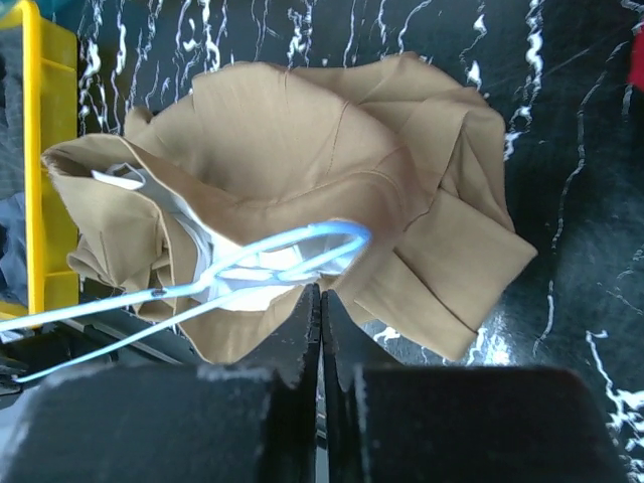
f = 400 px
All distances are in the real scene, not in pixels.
Measured point to point, pixel <428, 228> and pixel <88, 335> are 46.5 cm apart.
The real-world distance between pixel <465, 88> and pixel <313, 108> is approximately 10.6 cm.
Looking through the camera, pixel <308, 349> is about 8.7 cm away.
Pixel <88, 335> sits 50.3 cm from the camera.
Seen from the camera, pixel <218, 67> lies at a depth of 38.5 cm.
The distance between the camera and pixel <428, 228> comes out to 25.7 cm.
Of pixel <465, 88> and pixel <73, 279>, the one nearer the lens is pixel <465, 88>.
